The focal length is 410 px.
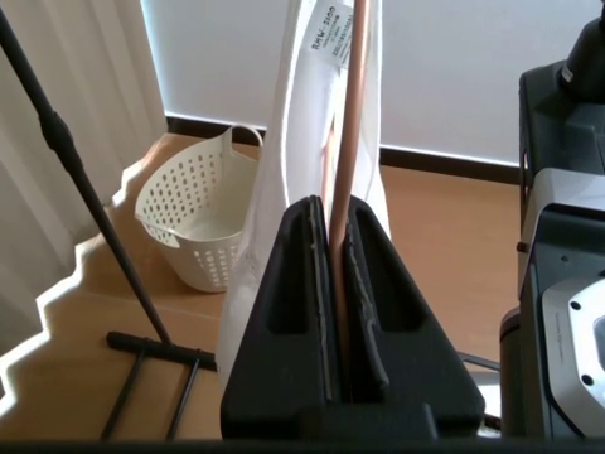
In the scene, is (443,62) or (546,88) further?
(443,62)

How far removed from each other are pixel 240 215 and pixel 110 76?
61.8cm

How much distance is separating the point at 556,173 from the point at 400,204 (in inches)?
46.02

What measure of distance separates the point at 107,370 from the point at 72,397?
107mm

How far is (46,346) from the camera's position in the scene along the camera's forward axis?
1.197 meters

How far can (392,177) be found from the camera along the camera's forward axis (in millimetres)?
1658

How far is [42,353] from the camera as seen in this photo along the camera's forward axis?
1.179m

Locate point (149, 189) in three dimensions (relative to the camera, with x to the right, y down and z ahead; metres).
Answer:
(-0.469, -0.114, 1.242)

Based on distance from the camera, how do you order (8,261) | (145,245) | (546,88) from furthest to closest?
(145,245), (8,261), (546,88)

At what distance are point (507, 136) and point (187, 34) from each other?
3.853 feet

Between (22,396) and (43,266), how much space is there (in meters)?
0.358

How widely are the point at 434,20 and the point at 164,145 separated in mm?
1121

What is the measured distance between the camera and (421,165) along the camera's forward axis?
1617 mm

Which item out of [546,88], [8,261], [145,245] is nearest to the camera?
[546,88]

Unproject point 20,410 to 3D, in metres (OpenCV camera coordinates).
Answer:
(-0.756, 0.492, 1.077)

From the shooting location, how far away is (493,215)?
152.1 centimetres

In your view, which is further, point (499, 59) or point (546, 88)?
point (499, 59)

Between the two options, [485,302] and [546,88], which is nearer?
[546,88]

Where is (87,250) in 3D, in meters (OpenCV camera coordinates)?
(-0.727, 0.079, 1.369)

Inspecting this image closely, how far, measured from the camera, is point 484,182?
162.0 cm

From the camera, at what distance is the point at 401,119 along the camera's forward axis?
4.880 feet

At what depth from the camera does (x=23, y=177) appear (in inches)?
41.07

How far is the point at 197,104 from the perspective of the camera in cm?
165.8
